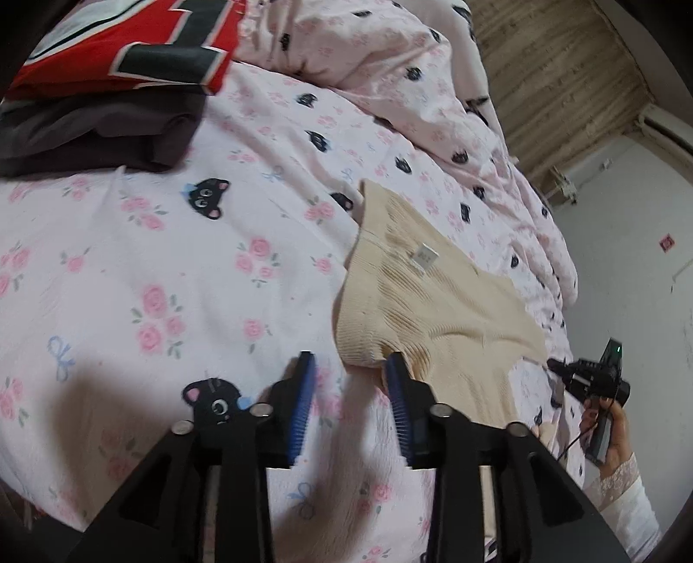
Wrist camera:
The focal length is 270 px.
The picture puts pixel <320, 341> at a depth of 0.132 m.
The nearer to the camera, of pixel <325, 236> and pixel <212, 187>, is pixel <212, 187>.
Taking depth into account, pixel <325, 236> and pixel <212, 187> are 0.081 m apart.
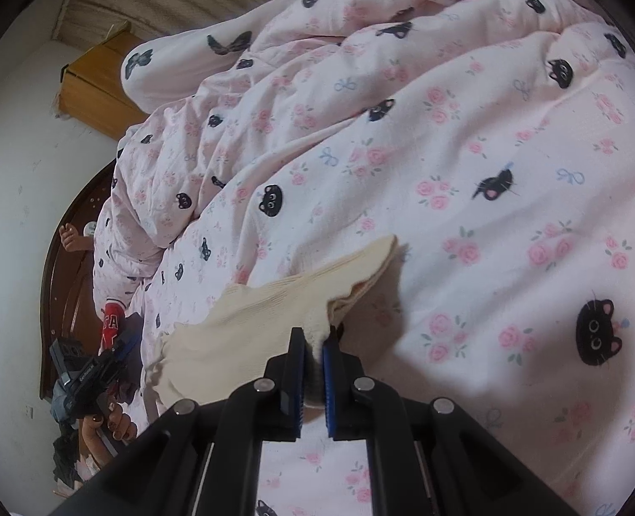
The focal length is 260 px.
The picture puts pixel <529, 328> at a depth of 0.091 m.
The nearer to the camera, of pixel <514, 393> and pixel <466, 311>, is pixel <514, 393>.
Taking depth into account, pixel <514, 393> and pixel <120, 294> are 1.029 m apart.
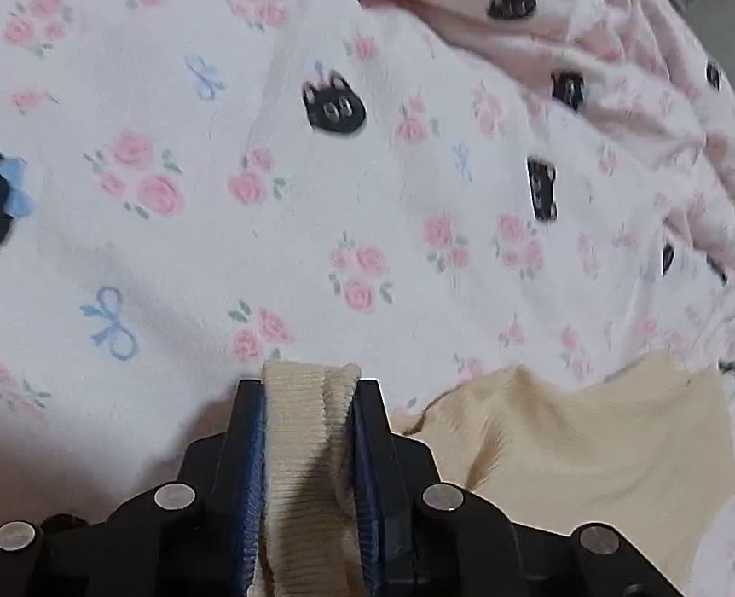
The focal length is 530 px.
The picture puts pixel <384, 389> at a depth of 0.168 m.
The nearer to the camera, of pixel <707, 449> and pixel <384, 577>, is pixel <384, 577>.
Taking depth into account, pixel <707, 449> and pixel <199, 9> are 0.424 m apart.
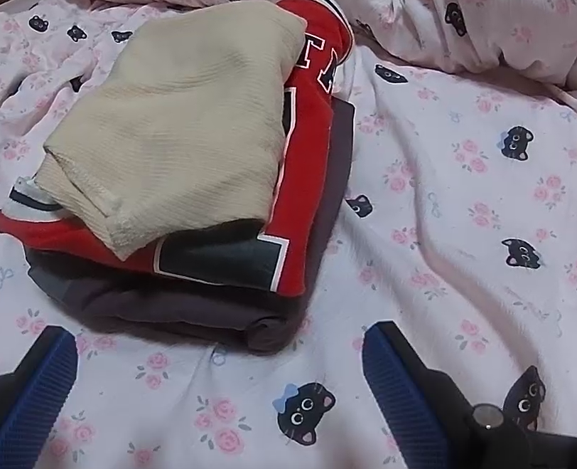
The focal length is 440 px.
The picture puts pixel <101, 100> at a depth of 0.215 m.
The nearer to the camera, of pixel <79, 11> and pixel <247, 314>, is pixel <247, 314>.
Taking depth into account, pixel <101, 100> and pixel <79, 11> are 0.499 m apart.
